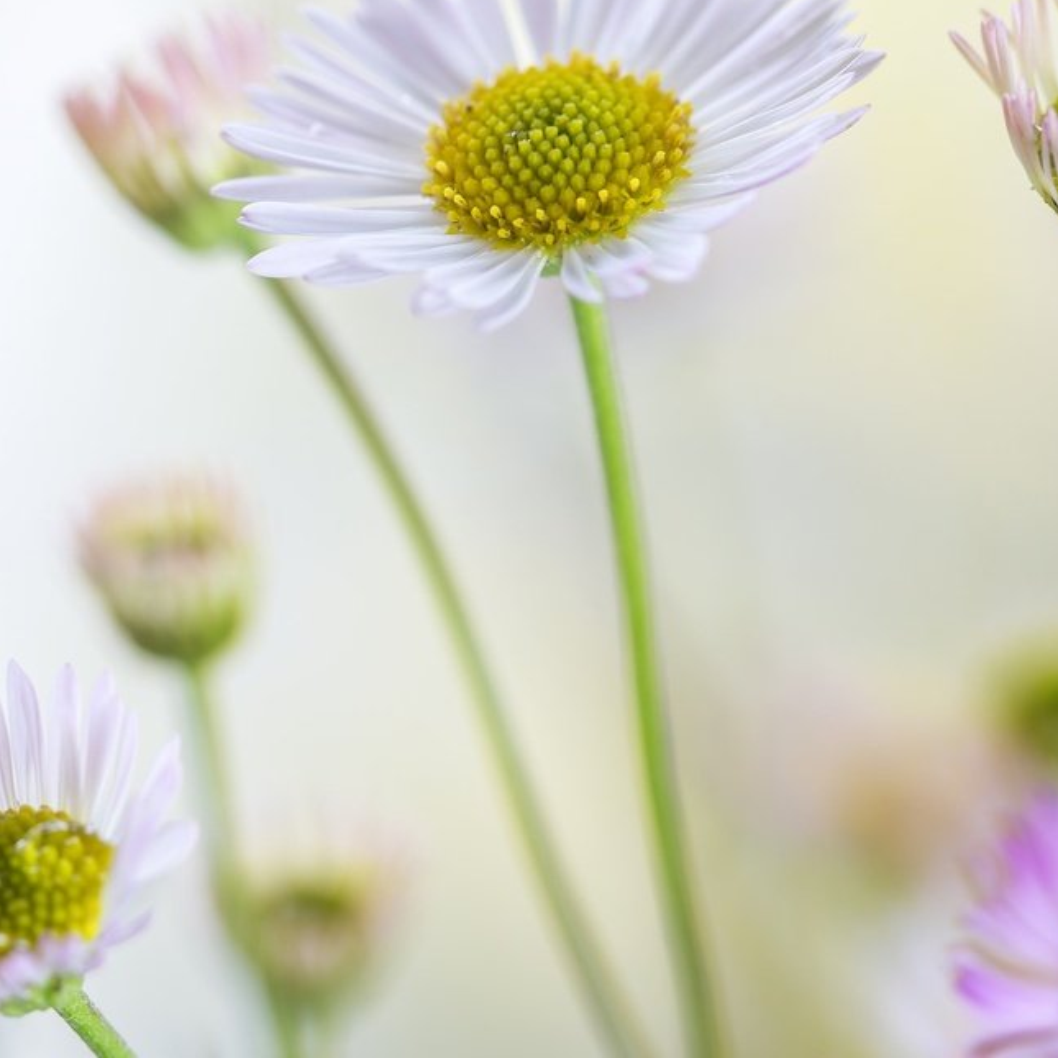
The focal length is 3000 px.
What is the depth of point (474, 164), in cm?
9.7
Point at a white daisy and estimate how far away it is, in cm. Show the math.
Position in the image: (547, 117)
Endpoints: (225, 192), (861, 41)
Span in the image = sqrt((861 - 225)^2 + (192 - 41)^2) = 654 px
Actual span ≈ 2.1 cm
Distance = focal length * actual span / span in the image = 3000 * 2.1 / 654 = 9.6 cm
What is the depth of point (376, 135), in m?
0.101
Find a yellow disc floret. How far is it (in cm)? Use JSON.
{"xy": [556, 155], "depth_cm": 9.5}
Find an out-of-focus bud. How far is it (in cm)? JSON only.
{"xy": [179, 130], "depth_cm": 10.6}
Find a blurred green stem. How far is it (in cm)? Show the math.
Position in the image: (476, 686)
Endpoints: (256, 238), (633, 1052)
Span in the image = sqrt((633 - 256)^2 + (1052 - 238)^2) = 897 px
Actual span ≈ 3.1 cm
Distance = focal length * actual span / span in the image = 3000 * 3.1 / 897 = 10.4 cm
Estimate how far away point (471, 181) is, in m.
0.097
